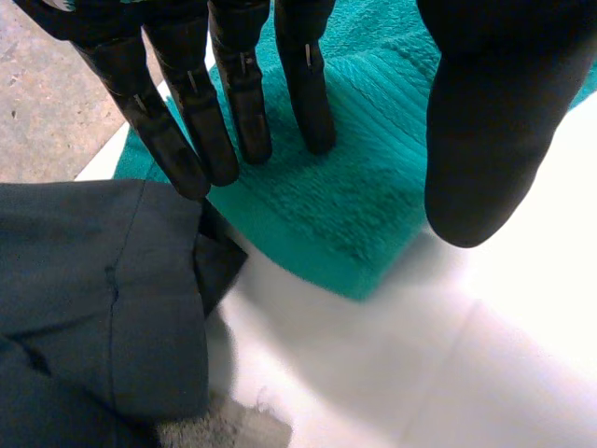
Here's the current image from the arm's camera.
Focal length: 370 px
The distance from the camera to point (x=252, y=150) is 14.7 centimetres.
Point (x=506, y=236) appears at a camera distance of 12.7 centimetres.
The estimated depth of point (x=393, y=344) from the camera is 12.4 centimetres.
